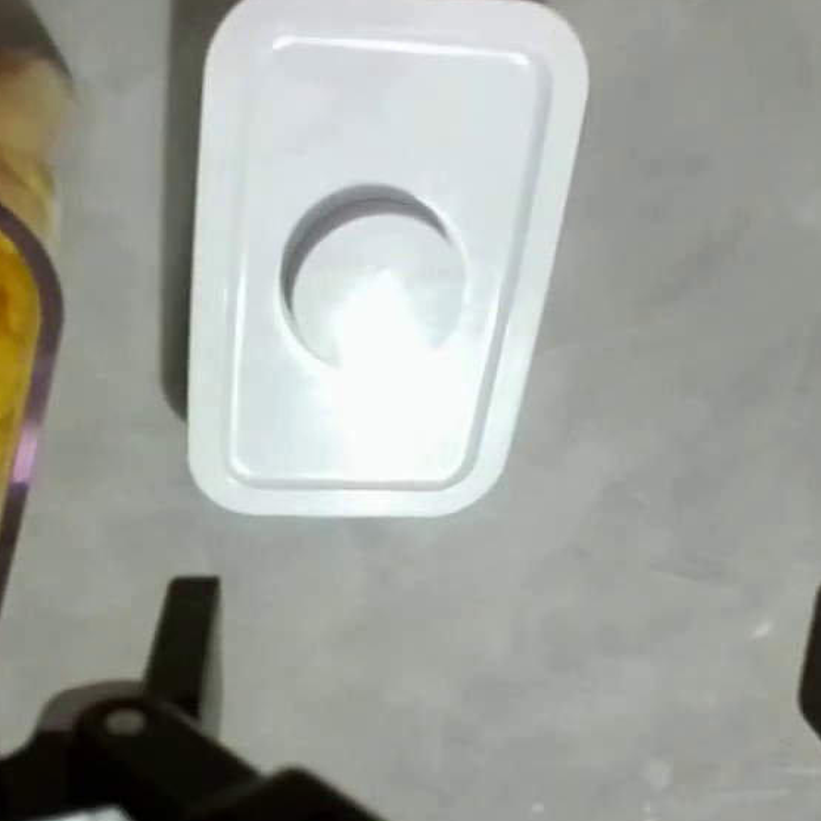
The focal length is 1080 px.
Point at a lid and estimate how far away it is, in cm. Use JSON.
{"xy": [395, 96], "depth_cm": 32.0}
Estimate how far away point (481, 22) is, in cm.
30.5
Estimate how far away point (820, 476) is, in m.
0.43
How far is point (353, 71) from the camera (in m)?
0.31
